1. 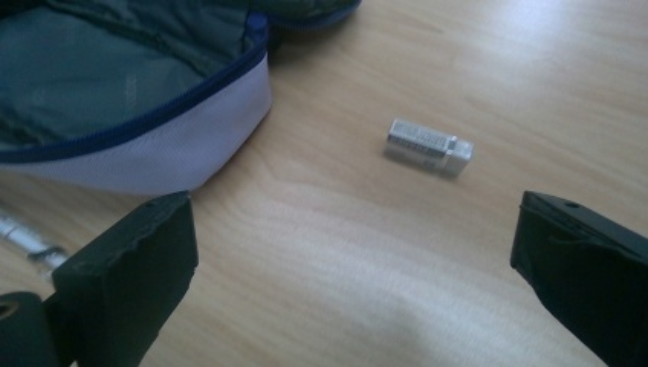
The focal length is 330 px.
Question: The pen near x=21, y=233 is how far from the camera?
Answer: 15.9 centimeters

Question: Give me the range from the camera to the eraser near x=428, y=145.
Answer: 17.0 centimeters

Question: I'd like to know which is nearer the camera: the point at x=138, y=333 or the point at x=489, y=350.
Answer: the point at x=138, y=333

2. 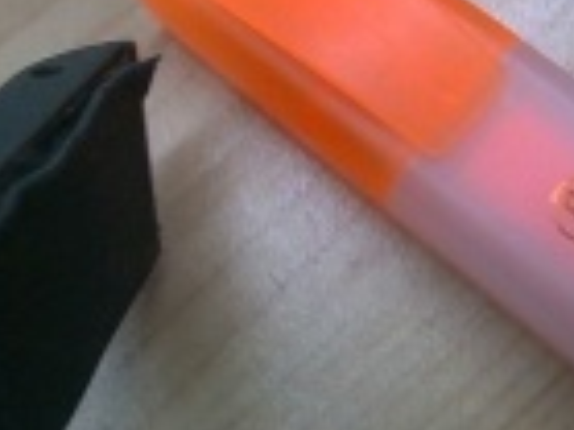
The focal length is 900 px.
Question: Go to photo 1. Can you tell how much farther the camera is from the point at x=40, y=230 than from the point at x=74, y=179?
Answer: 2.6 centimeters

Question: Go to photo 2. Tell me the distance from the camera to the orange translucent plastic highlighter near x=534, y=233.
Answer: 8.9 centimeters

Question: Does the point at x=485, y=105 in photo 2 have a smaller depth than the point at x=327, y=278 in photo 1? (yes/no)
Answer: yes

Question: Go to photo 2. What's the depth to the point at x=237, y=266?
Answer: 10.7 centimeters

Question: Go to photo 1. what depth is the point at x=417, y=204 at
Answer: 17.2 centimeters

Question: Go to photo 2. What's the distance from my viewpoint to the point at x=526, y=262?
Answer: 8.9 centimeters

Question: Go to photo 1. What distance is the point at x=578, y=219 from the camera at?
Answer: 7.2 centimeters

